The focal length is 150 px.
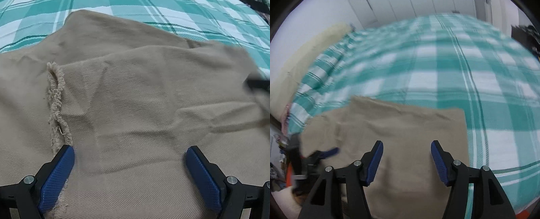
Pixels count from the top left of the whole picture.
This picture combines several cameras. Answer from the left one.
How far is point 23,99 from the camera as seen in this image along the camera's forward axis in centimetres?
11.6

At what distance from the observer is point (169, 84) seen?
13.4cm

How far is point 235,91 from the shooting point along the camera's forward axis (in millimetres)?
147

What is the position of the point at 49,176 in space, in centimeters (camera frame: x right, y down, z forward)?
(-4.6, 3.7, 7.0)

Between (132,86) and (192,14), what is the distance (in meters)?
0.295

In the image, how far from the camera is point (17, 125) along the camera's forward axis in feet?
0.345

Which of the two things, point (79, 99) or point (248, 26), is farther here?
point (248, 26)

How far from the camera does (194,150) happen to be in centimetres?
9.9

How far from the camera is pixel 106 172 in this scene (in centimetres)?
9.6

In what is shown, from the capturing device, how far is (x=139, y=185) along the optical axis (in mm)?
91

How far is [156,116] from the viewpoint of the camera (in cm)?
11.8

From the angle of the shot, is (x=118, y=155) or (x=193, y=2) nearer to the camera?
(x=118, y=155)

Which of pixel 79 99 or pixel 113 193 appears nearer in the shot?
pixel 113 193

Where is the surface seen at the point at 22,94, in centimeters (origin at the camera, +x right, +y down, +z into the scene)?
(-10.6, -1.4, 11.9)

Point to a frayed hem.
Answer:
(57, 101)

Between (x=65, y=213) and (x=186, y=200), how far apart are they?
0.074m

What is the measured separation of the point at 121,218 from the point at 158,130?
0.219 ft

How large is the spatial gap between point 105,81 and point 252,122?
158 millimetres
